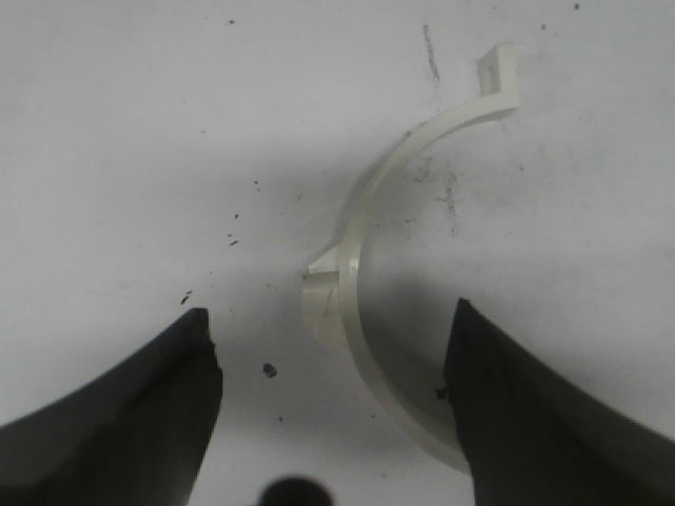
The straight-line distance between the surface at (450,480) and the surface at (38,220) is 7 inches.
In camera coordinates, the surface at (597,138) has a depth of 7 inches.
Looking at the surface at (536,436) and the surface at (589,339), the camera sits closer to the surface at (536,436).
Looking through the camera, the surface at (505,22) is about 7 inches away.
